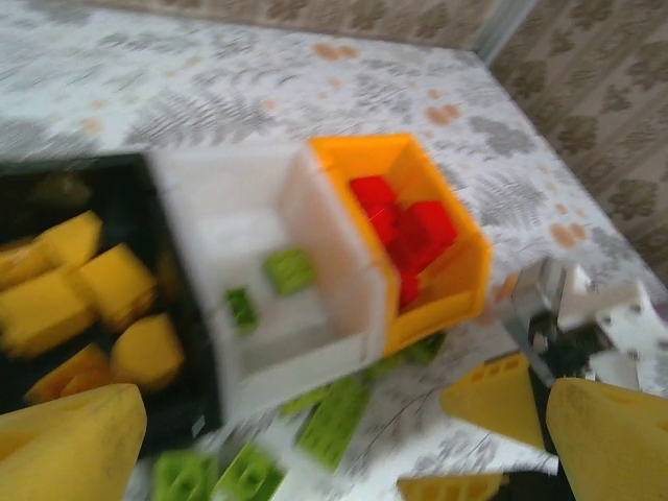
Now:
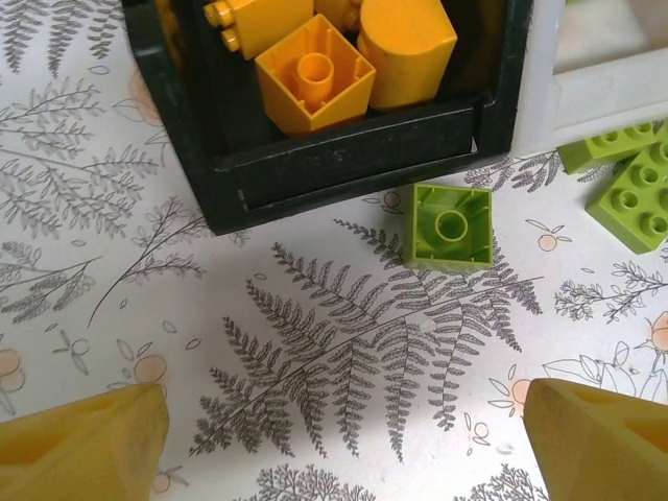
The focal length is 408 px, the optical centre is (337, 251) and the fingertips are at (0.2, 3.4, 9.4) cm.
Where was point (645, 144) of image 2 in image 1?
[323, 396]
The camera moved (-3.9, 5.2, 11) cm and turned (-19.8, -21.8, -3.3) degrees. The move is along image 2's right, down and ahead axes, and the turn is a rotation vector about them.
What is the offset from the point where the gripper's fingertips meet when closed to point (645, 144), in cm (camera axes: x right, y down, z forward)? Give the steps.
Match in image 1: (323, 396)
Lens distortion: small
Corrected for the turn = (323, 396) rotated by (19.8, 21.8, 3.3) degrees = (477, 255)
Parallax in x = 477 - 645 = -168 px
Pixels from centre = 477 - 337 = 140 px
Depth = (focal length * move right - pixels from centre * move ahead) / parallax = (408 * (-3.9) - 140 * 11) / (-168) = (-1591.2 - 1540) / (-168) = -3131.2 / (-168) = 18.6 cm
Right of the camera ~ 14.2 cm
Down from the camera ~ -4.9 cm
From the fingertips = (right, down, depth) - fingertips = (14.2, -4.9, 18.6) - (0.2, 3.4, 9.4) = (14.0, -8.3, 9.2) cm
Would the fingertips close on that exact spot? no
